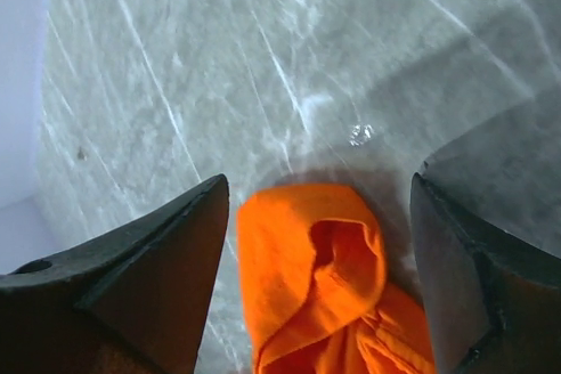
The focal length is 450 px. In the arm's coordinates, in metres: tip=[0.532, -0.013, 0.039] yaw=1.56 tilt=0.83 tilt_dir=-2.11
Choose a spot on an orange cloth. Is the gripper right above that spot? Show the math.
Orange cloth: pixel (341, 338)
Spot straight below the gripper: (363, 160)
Offset right in the image ≈ 0.010 m (measured in the arm's xy plane; from this camera angle, the point appears left of the landing spot)
Offset up in the image ≈ -0.068 m
Image right, in the arm's axes = (cos(yaw), sin(yaw)) = (cos(1.56), sin(1.56)) = (0.011, 1.000)
Image up, in the arm's axes = (-sin(yaw), cos(yaw)) = (-1.000, 0.011)
Move = offset right × image right + offset up × image up = 0.010 × (0.011, 1.000) + (-0.068) × (-1.000, 0.011) = (0.068, 0.009) m
Goal = tip + move = (0.532, -0.013) + (0.068, 0.009) = (0.600, -0.004) m
Length of the move = √(0.068² + 0.009²) = 0.069 m
Lined up (within 0.02 m)? 0.069 ≥ 0.02, so no
